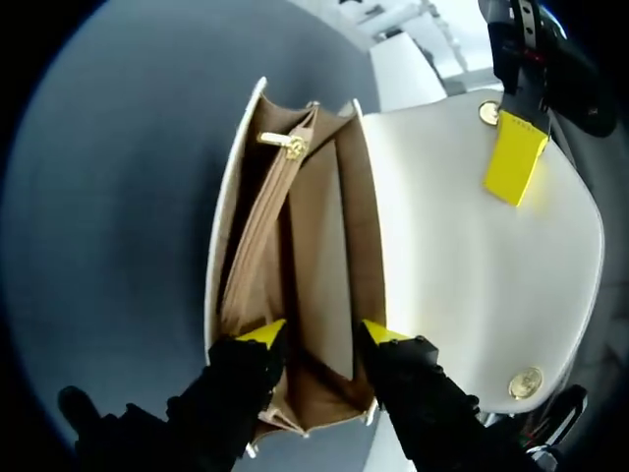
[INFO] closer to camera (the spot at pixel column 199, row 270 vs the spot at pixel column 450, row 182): the spot at pixel column 450, row 182
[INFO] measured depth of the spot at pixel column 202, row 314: 15 centimeters
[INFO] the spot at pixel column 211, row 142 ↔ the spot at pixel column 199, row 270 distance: 12 centimeters
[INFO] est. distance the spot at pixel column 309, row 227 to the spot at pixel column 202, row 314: 12 centimeters
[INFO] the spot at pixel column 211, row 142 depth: 16 centimeters
